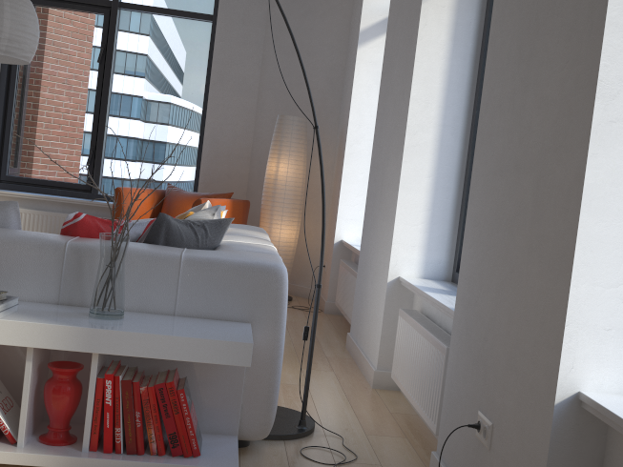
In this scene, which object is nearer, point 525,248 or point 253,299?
point 525,248

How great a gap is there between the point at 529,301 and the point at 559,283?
0.70 ft

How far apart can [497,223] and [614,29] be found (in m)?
0.83

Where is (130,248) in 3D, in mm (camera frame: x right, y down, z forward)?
(-662, 54, 3114)

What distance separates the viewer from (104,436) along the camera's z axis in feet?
9.18

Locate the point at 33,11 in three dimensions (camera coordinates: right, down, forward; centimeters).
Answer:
(-138, -110, 422)

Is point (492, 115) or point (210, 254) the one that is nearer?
point (492, 115)

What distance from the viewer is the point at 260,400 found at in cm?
315

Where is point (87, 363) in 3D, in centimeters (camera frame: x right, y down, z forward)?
(-80, 47, 307)

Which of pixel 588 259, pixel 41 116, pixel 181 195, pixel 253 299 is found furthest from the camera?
pixel 41 116

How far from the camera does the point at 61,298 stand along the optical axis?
10.0ft

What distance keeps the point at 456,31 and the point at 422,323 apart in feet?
5.12

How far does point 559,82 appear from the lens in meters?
2.32

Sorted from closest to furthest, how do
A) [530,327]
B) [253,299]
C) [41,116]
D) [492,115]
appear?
[530,327]
[492,115]
[253,299]
[41,116]

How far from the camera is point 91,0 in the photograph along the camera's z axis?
806 centimetres

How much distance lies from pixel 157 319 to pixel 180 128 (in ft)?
18.1

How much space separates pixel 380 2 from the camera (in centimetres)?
658

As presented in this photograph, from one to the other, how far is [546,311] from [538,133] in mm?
537

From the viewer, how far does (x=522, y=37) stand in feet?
8.79

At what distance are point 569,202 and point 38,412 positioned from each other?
6.32 ft

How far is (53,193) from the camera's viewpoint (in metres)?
8.11

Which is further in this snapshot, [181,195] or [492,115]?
[181,195]

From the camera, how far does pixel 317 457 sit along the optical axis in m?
3.24
